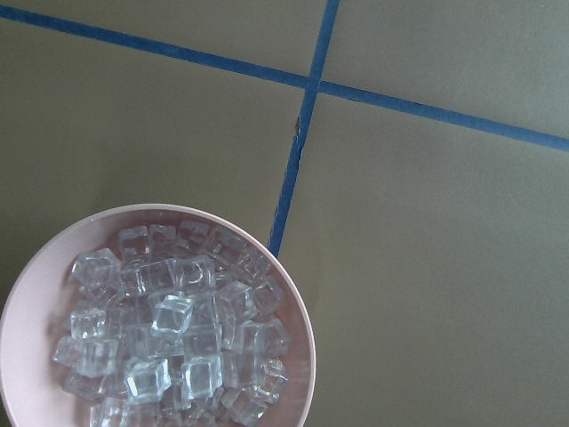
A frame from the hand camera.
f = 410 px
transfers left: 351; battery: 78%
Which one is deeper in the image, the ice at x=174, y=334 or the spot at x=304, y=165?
The spot at x=304, y=165 is further away.

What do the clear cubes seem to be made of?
They look like ice or a clear plastic or acrylic imitation of it.

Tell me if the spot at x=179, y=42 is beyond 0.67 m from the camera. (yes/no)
No

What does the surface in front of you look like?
Grey-brown, crossed by blue lines

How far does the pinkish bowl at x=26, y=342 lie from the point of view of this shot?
The pinkish bowl at x=26, y=342 sits about 0.280 m away.

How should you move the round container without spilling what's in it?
Grip it firmly, keep it level and move it slowly so that nothing tumbles over the rim.

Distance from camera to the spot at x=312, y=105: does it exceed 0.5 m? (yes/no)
No

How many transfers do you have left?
351 transfers

